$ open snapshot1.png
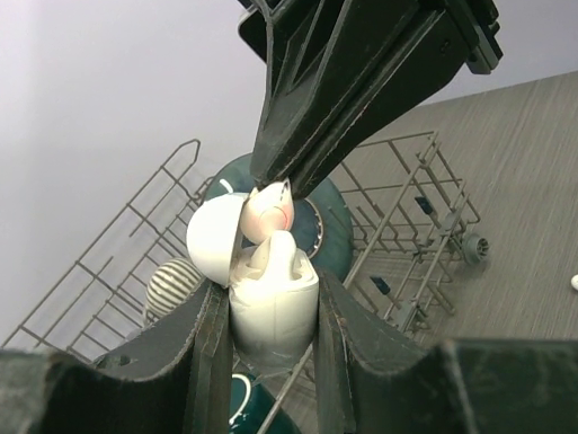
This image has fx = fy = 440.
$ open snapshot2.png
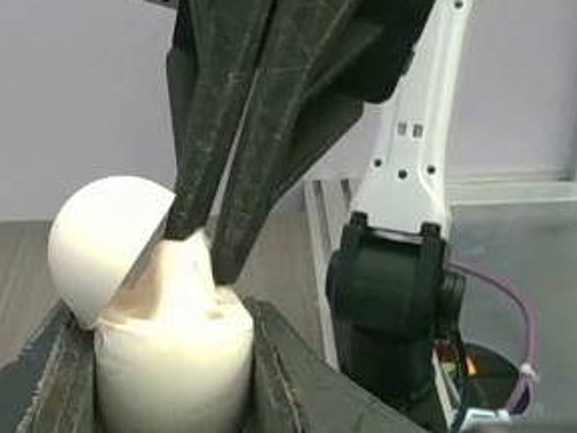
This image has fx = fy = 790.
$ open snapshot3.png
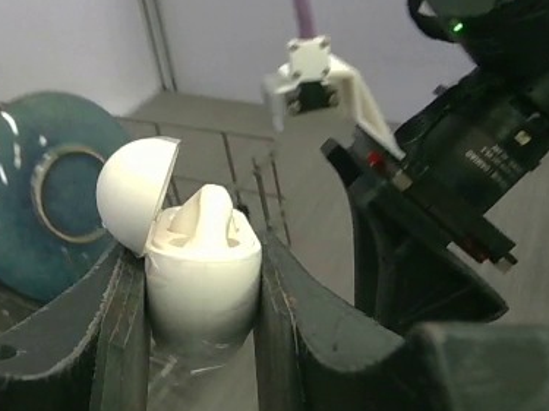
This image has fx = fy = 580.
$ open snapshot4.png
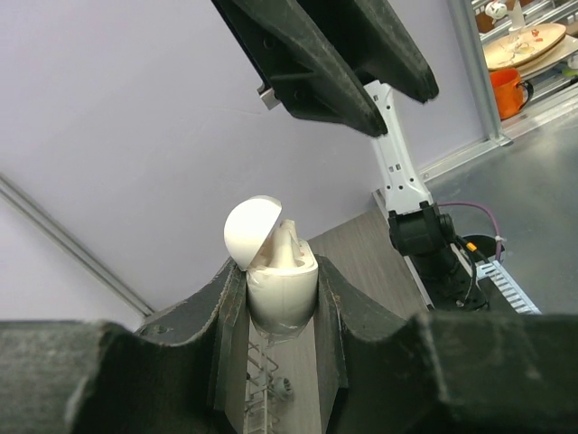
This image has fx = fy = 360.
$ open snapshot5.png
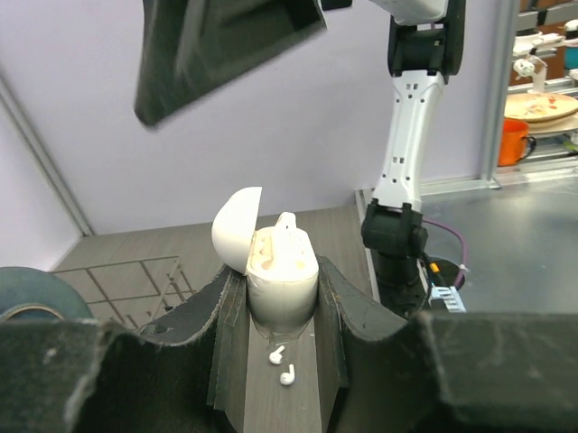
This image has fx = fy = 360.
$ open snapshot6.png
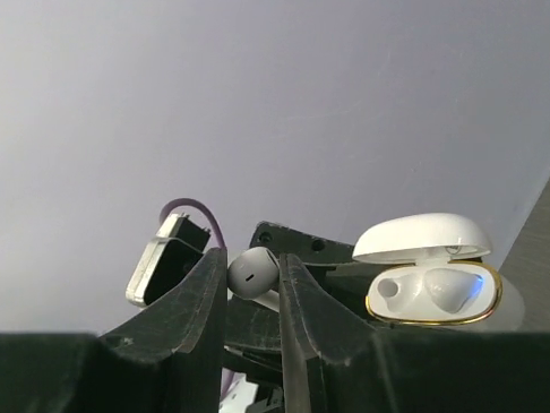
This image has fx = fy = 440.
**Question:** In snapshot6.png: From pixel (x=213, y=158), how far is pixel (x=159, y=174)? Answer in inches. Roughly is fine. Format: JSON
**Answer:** {"answer_in": 4}

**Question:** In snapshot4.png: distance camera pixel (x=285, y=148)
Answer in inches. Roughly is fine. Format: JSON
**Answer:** {"answer_in": 31}

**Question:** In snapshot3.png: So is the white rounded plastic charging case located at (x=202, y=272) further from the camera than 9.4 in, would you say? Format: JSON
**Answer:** {"answer": false}

